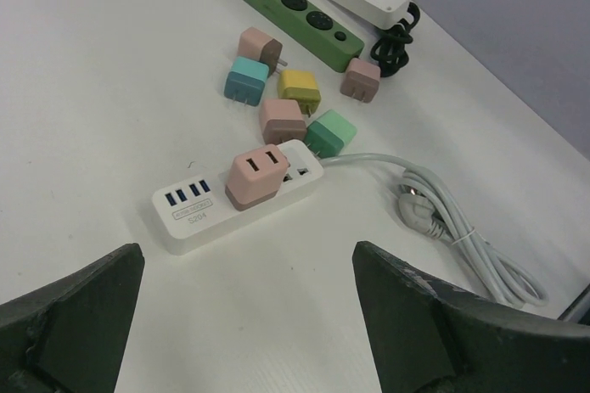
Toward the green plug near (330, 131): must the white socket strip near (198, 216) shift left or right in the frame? right
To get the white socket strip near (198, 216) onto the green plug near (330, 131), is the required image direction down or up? up
